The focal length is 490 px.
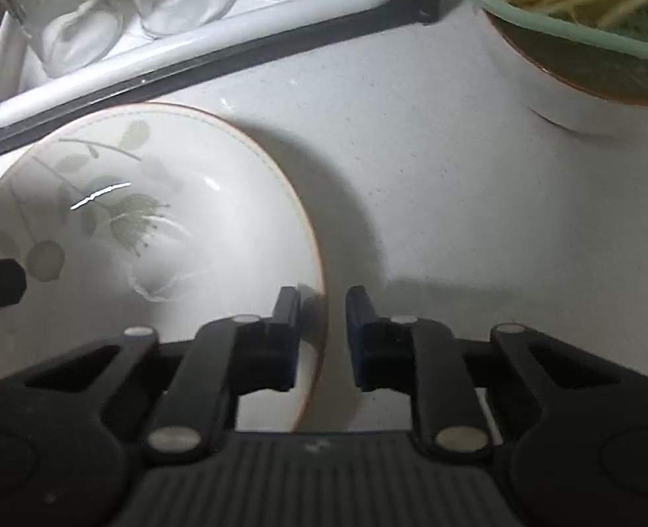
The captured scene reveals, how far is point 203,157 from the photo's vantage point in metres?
0.20

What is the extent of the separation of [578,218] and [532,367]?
0.14 metres

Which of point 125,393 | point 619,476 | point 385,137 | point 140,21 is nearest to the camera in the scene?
point 619,476

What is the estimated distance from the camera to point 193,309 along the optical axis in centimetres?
20.5

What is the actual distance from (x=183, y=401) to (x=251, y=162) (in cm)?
13.6

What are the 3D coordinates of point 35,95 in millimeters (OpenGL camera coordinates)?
(-168, 91, -236)

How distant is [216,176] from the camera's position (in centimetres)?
20.2

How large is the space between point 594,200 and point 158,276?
0.20m

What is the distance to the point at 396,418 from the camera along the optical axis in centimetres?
18.2

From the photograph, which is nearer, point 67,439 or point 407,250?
point 67,439

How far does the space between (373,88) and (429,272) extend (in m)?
0.10

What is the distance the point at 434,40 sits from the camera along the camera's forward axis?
23.4 cm

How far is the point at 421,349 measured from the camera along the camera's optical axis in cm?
8.8

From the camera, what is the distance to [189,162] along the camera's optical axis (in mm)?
206

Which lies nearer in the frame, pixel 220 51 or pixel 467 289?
pixel 467 289

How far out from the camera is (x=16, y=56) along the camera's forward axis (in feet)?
0.88

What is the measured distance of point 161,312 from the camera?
8.15 inches

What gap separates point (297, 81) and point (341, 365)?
142mm

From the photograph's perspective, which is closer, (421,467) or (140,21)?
(421,467)

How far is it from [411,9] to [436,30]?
18 mm

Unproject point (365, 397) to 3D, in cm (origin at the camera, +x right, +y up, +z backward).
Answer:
(1.6, -5.2, -18.7)

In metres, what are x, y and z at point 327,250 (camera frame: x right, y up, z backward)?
(0.001, 0.006, -0.208)

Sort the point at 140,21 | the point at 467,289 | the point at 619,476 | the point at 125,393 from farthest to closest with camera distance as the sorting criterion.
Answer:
the point at 140,21
the point at 467,289
the point at 125,393
the point at 619,476
